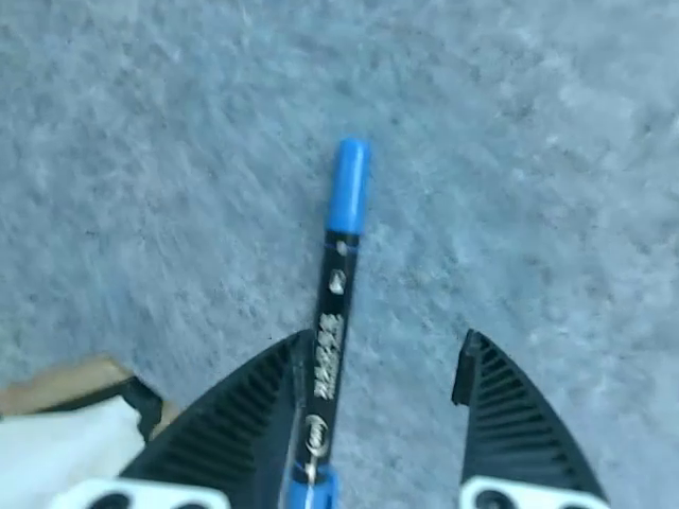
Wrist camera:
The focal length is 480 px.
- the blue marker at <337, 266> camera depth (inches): 5.4
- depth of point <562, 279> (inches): 5.3
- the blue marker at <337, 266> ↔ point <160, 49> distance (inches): 3.5
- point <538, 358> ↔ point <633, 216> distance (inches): 1.9
